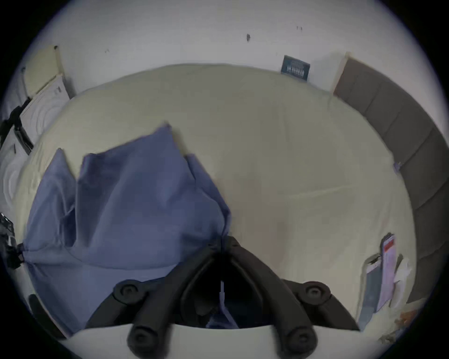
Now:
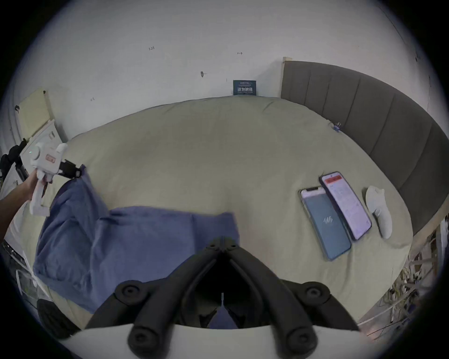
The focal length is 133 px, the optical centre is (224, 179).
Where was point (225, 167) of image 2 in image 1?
[302, 211]
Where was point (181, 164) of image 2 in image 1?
[221, 182]
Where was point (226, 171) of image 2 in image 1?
[303, 221]
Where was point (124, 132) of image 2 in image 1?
[133, 90]
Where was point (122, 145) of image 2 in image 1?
[122, 110]
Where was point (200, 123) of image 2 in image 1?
[250, 99]
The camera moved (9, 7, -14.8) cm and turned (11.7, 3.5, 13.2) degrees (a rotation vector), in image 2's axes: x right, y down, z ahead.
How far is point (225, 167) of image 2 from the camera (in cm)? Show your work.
Same point in image 1: (302, 211)
Lens distortion: too large to triangulate
Depth ≈ 28.2 cm
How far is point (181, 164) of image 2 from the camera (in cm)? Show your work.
Same point in image 1: (221, 182)
Lens distortion: small
Corrected for the turn = (221, 182) rotated by (-11.7, -3.5, -13.2) degrees = (217, 211)
Disparity in y = 211 - 164 = 47 px
Pixels from centre = 211 - 179 = 32 px
Depth = (focal length * move down - pixels from centre * move ahead) / disparity = (133 * 7 - 32 * (-14.8)) / 47 = (931 - (-473.6)) / 47 = 1404.6 / 47 = 29.9 cm
